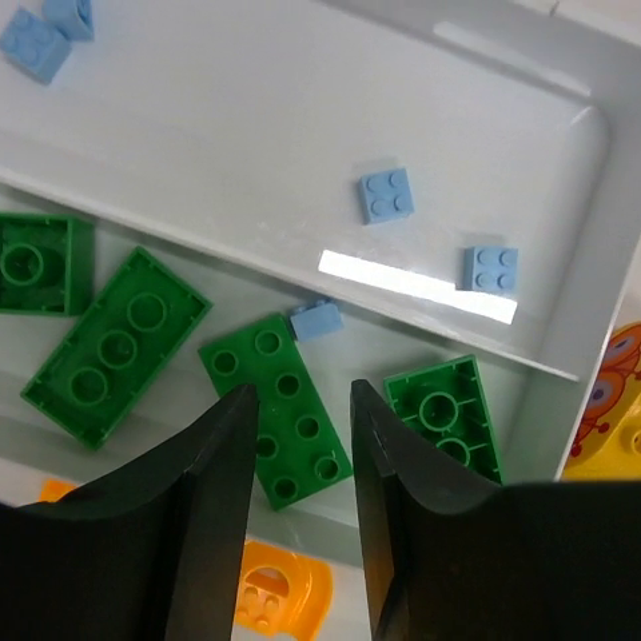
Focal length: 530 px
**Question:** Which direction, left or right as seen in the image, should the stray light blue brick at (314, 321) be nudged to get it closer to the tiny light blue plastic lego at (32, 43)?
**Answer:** left

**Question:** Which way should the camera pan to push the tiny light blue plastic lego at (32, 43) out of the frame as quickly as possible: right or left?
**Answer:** right

